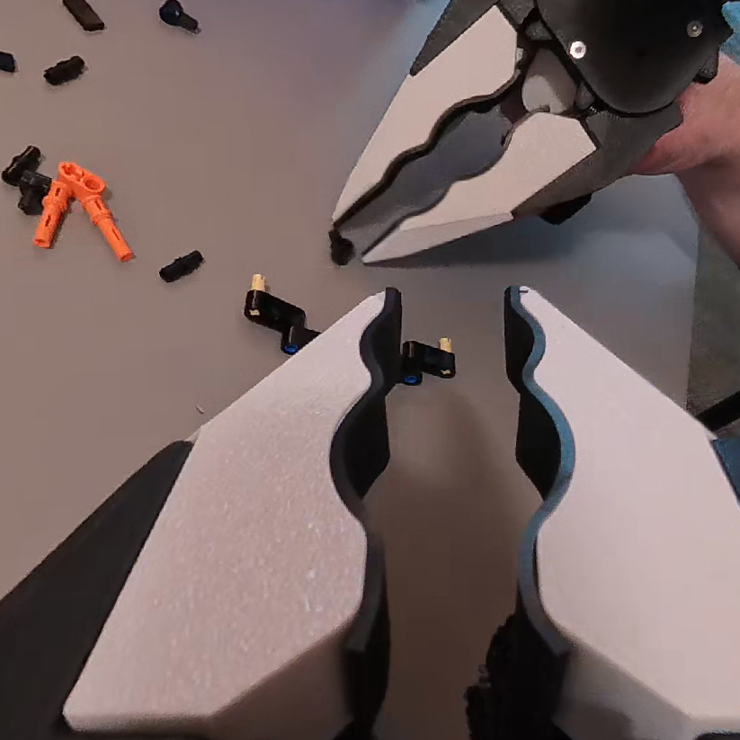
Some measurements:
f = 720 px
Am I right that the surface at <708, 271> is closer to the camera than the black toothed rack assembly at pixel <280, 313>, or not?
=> no
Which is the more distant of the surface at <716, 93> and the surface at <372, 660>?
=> the surface at <716, 93>
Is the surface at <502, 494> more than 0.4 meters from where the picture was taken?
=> no
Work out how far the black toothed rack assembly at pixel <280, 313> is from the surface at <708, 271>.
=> 1.857 meters
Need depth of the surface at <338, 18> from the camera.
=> 0.385 meters
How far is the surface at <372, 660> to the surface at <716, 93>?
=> 0.314 meters
